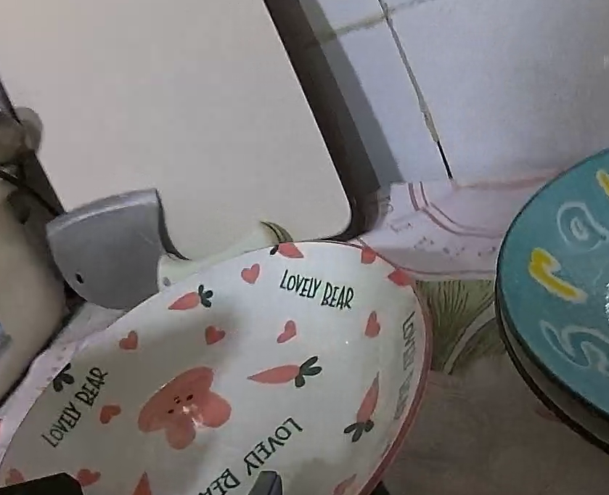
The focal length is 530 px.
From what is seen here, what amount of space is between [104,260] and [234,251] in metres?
0.15

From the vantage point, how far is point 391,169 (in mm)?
391

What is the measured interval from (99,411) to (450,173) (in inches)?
10.92

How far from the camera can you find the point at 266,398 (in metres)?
0.21

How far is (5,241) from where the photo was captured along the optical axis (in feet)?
1.49

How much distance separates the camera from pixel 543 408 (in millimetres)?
179

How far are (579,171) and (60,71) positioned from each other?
0.38 metres

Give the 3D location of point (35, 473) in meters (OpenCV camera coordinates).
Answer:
(-0.117, 0.090, 0.196)

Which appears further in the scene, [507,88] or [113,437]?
[507,88]

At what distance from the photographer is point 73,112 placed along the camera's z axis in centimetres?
41.0

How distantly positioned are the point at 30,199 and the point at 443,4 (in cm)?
39.9

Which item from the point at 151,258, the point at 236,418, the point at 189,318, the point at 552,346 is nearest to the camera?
the point at 552,346

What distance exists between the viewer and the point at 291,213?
1.211 feet

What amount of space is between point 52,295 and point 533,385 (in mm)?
470

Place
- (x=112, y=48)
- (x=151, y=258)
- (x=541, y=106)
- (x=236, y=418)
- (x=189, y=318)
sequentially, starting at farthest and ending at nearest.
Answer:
1. (x=151, y=258)
2. (x=112, y=48)
3. (x=541, y=106)
4. (x=189, y=318)
5. (x=236, y=418)

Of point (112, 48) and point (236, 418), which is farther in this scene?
point (112, 48)

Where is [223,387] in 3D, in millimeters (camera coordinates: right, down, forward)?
(-35, 58, 222)

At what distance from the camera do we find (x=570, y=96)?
0.31 meters

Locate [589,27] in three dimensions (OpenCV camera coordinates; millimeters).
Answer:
(168, -144, 279)

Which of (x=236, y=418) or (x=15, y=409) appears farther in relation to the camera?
(x=15, y=409)

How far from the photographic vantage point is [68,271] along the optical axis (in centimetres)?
48.3

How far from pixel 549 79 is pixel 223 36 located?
0.20m

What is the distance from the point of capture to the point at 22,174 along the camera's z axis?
1.536 ft
